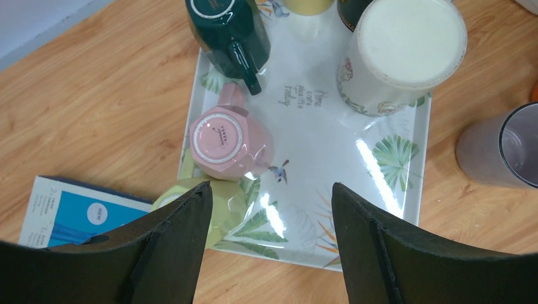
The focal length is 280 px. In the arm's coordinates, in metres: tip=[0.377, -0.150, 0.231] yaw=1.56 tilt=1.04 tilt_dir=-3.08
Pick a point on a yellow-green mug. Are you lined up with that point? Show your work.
Yellow-green mug: pixel (228, 212)
Going straight down, the gripper lands at: (289, 190)
Offset right in the picture ≈ -0.059 m
Offset up in the picture ≈ -0.024 m
Picture right, in the arm's axes = (cos(yaw), sin(yaw)) = (cos(1.56), sin(1.56)) = (0.011, 1.000)
Picture up, in the arm's axes = (-sin(yaw), cos(yaw)) = (-1.000, 0.011)
Move = offset right * picture right + offset up * picture up = -0.059 * (0.011, 1.000) + (-0.024) * (-1.000, 0.011) = (0.023, -0.059) m
New position = tip + move = (0.377, -0.150) + (0.023, -0.059) = (0.400, -0.209) m
Distance to move = sqrt(0.023^2 + (-0.059)^2) = 0.063 m
Lined up (within 0.02 m)? 0.063 >= 0.02, so no
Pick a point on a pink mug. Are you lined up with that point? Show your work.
Pink mug: pixel (230, 139)
Going straight down, the gripper lands at: (289, 190)
Offset right in the picture ≈ -0.051 m
Offset up in the picture ≈ 0.046 m
Picture right, in the arm's axes = (cos(yaw), sin(yaw)) = (cos(1.56), sin(1.56)) = (0.011, 1.000)
Picture up, in the arm's axes = (-sin(yaw), cos(yaw)) = (-1.000, 0.011)
Move = offset right * picture right + offset up * picture up = -0.051 * (0.011, 1.000) + 0.046 * (-1.000, 0.011) = (-0.047, -0.050) m
New position = tip + move = (0.377, -0.150) + (-0.047, -0.050) = (0.330, -0.200) m
Distance to move = sqrt((-0.047)^2 + (-0.050)^2) = 0.069 m
Lined up (within 0.02 m)? 0.069 >= 0.02, so no
